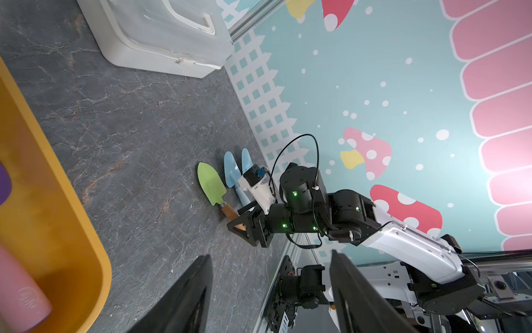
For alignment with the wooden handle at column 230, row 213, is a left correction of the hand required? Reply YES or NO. YES
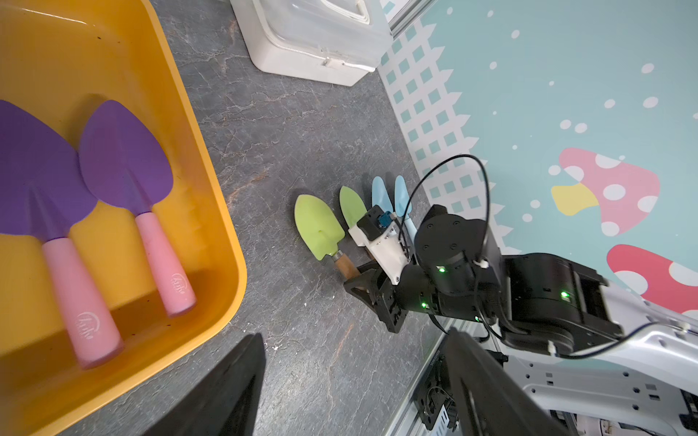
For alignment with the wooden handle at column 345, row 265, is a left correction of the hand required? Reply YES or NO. YES
